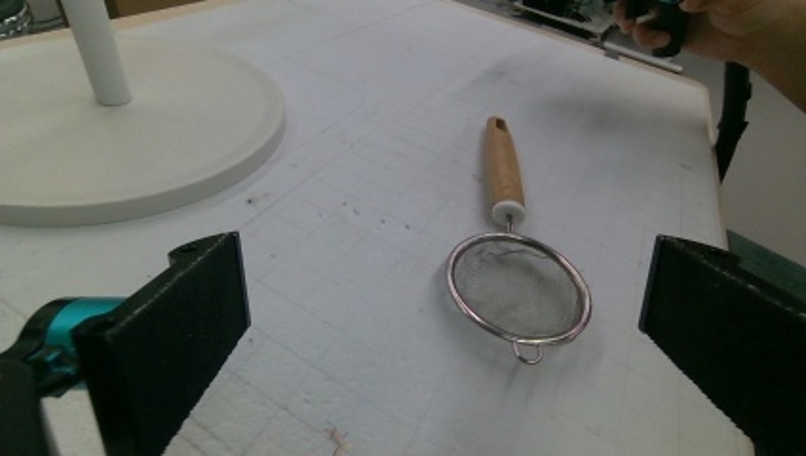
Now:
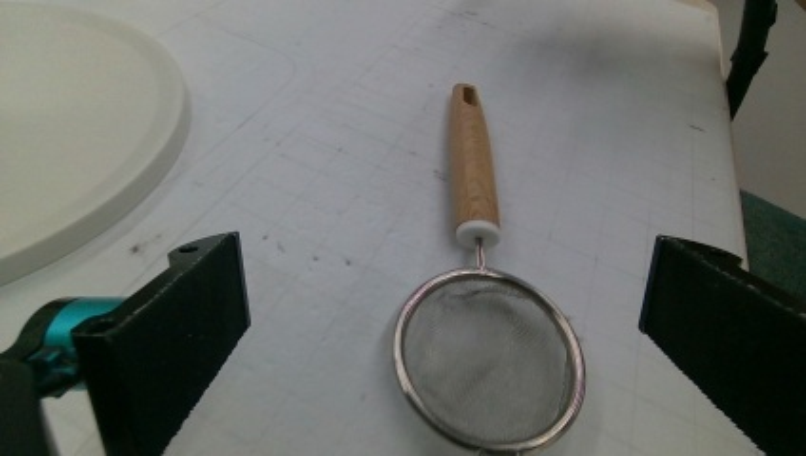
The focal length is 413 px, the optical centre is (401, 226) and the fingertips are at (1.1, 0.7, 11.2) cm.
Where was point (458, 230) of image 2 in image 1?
[493, 208]
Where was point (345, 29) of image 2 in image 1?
[400, 75]
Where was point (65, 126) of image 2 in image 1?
[198, 119]
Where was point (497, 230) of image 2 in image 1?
[523, 210]
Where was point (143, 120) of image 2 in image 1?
[254, 119]
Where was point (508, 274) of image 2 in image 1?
[532, 239]
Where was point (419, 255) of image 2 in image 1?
[461, 227]
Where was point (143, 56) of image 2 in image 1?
[253, 78]
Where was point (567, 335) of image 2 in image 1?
[578, 281]
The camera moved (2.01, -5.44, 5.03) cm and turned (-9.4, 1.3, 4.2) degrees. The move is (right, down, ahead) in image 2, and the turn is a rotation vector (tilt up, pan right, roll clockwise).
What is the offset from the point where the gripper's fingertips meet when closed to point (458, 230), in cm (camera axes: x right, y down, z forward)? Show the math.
Match in image 1: (493, 208)
Lens distortion: small
Corrected for the turn = (493, 208) rotated by (9.4, -1.3, -4.2) degrees = (481, 133)
Shift in y = 133 − 230 = -97 px
Pixels from centre = 133 − 226 = -93 px
Depth = (focal length × move down − pixels from centre × move ahead) ÷ shift = (413 × (-5.44) − (-93) × 5.03) ÷ (-97) = (-2246.72 − (-467.79)) ÷ (-97) = -1778.93 ÷ (-97) = 18.3 cm
Right of the camera = (x − centre x) × depth ÷ focal length = (458 − 401) × 18.3 ÷ 413 = 2.5 cm
Down from the camera = (y − centre y) × depth ÷ focal length = (230 − 226) × 18.3 ÷ 413 = 0.2 cm
Offset = (right, down, depth) − fingertips = (2.5, 0.2, 18.3) − (1.1, 0.7, 11.2) = (1.4, -0.5, 7.1) cm
Between the fingers? no
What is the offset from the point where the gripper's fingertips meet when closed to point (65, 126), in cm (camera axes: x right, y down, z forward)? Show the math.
Match in image 1: (198, 119)
Lens distortion: small
Corrected for the turn = (198, 119) rotated by (9.4, -1.3, -4.2) degrees = (164, 58)
Shift in x = 164 − 65 = 99 px
Pixels from centre = 164 − 401 = -237 px
Depth = (focal length × move right − pixels from centre × move ahead) ÷ shift = (413 × 2.01 − (-237) × 5.03) ÷ 99 = (830.13 − (-1192.11)) ÷ 99 = 2022.24 ÷ 99 = 20.4 cm
Right of the camera ≈ -16.8 cm
Down from the camera ≈ -5.0 cm
Offset = (right, down, depth) − fingertips = (-16.8, -5.0, 20.4) − (1.1, 0.7, 11.2) = (-17.9, -5.7, 9.2) cm
Between the fingers? no
